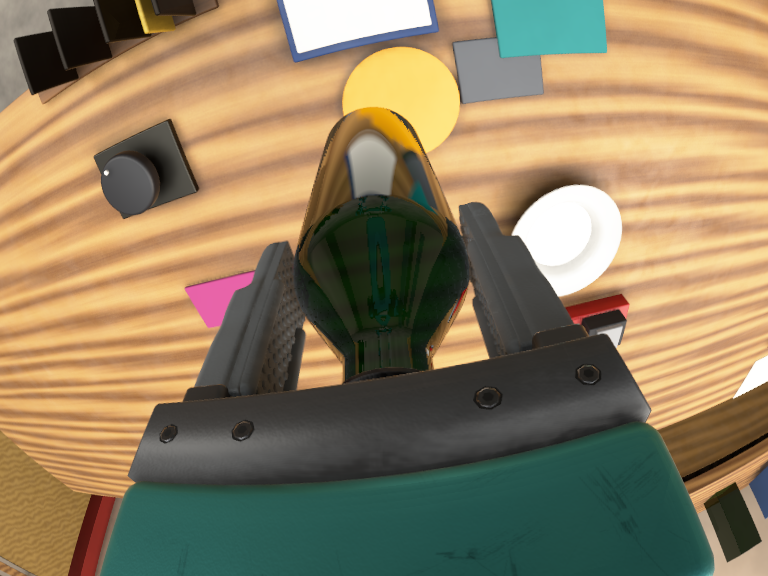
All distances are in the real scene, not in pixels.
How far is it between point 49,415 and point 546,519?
104.8 centimetres

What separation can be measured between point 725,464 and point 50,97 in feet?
6.146

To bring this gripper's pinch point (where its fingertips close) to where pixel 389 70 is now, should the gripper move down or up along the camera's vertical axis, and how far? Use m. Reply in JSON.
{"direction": "up", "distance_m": 0.182}

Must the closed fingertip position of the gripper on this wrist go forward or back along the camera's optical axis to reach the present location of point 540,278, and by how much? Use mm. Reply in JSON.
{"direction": "back", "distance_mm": 57}

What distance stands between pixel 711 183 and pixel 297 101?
535 mm

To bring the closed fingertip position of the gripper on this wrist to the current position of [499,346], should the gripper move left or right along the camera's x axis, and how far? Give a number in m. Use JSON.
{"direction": "right", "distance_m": 0.035}

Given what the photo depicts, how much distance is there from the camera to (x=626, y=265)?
46.9cm

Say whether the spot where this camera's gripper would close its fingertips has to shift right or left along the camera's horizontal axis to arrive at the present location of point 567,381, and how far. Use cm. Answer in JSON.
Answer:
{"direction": "right", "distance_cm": 3.2}

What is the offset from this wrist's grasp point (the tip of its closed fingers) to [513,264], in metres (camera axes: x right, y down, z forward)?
(0.038, 0.007, -0.050)

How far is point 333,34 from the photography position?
0.923 feet

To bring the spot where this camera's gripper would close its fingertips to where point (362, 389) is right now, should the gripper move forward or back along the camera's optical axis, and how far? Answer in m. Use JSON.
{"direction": "back", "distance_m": 0.086}

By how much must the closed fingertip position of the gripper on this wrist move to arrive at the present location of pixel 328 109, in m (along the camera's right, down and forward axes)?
(-0.050, -0.155, 0.188)

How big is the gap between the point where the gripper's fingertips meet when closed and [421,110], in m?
0.243

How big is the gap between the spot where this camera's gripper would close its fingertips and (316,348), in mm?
398

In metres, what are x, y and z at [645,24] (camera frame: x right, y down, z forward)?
(0.275, -0.277, 0.280)

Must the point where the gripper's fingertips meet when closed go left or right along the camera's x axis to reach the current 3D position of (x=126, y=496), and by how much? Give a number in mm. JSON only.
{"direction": "left", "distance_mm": 45}

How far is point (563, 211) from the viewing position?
0.412 metres

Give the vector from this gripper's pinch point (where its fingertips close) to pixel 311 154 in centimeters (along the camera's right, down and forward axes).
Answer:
(-7.0, -11.8, 21.5)

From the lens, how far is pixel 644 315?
530 mm

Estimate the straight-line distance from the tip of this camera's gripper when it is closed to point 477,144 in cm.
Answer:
27.0
